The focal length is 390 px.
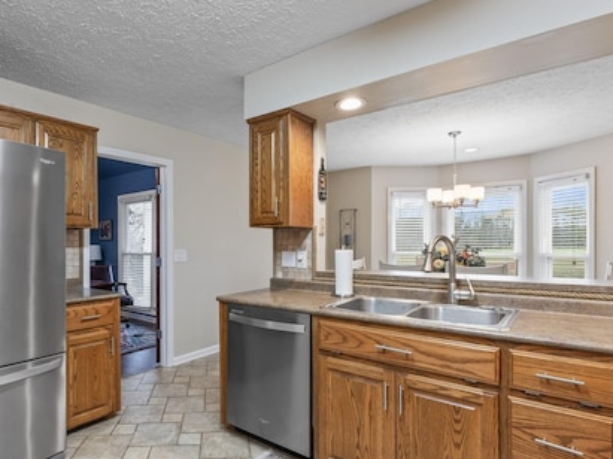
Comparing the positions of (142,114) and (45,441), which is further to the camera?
(142,114)

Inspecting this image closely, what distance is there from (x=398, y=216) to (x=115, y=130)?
492 cm

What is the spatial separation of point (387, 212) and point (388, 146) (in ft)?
5.46

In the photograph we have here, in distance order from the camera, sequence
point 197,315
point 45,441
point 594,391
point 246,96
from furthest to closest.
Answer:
point 197,315, point 246,96, point 45,441, point 594,391

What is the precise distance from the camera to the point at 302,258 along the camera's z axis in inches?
122

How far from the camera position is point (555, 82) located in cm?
358

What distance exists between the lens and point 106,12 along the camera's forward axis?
1984 mm

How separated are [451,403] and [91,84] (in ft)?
10.3

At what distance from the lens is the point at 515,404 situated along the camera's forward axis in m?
1.66

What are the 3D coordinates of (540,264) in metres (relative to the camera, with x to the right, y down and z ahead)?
(3.24, 0.53, 6.21)

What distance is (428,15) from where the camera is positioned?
7.37 feet

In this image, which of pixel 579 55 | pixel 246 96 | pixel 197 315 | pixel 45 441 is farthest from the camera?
pixel 197 315

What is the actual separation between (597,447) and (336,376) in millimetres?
1016

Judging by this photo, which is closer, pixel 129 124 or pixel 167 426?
pixel 167 426

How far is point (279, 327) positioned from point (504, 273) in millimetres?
3480

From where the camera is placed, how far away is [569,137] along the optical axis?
5398 millimetres

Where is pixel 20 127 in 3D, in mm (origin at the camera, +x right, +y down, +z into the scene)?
(-1902, -681, 2301)

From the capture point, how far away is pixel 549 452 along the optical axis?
159 cm

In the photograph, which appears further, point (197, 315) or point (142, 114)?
point (197, 315)

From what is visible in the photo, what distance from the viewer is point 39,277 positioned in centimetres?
187

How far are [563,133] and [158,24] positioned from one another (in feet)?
15.8

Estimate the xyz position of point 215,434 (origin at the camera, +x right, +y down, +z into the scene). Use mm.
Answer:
(-620, 1374, 2446)

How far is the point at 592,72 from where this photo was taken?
340 cm
